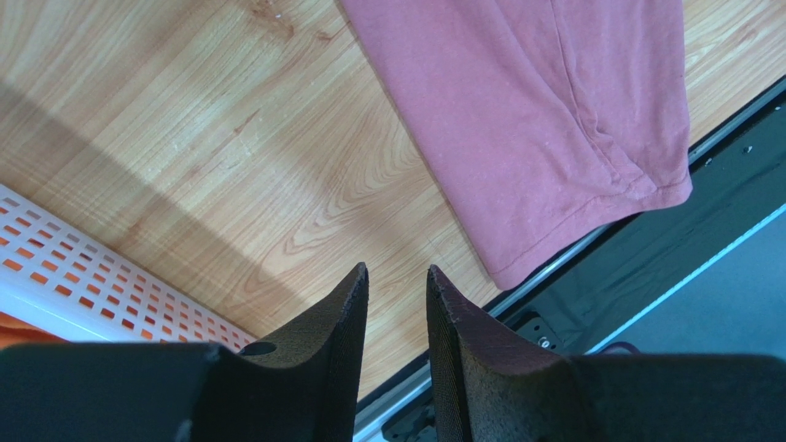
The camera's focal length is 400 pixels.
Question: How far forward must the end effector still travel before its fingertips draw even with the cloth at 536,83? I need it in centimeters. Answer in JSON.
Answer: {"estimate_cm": 18}

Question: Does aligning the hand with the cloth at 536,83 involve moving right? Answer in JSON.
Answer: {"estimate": true}

